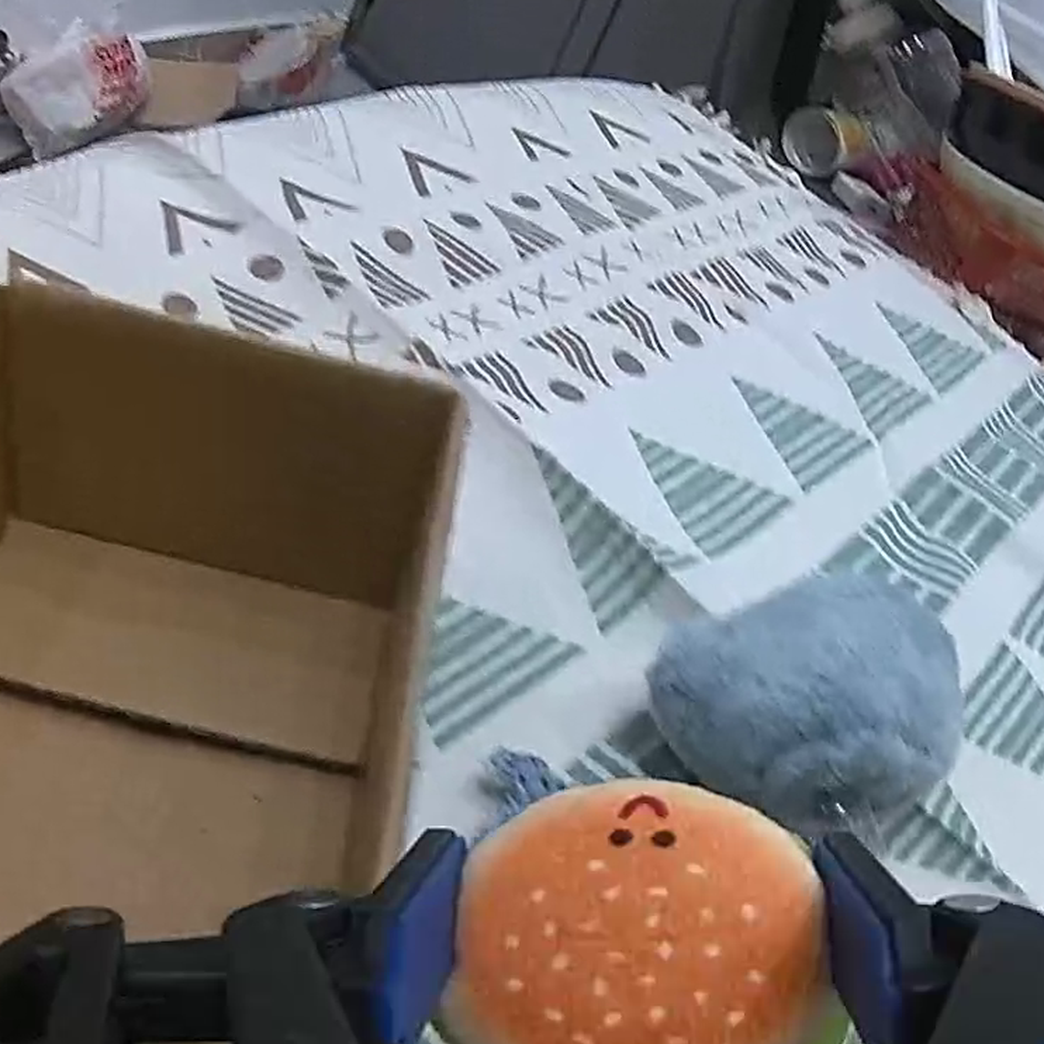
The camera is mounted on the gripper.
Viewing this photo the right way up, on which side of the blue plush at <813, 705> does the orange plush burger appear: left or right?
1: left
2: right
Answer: 1: left
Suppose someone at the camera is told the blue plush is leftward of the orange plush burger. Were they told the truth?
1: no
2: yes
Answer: 1: no
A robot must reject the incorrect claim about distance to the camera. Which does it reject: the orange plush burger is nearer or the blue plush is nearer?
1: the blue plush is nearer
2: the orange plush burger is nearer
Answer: 1: the blue plush is nearer
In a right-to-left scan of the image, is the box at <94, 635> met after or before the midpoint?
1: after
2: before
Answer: 1: after
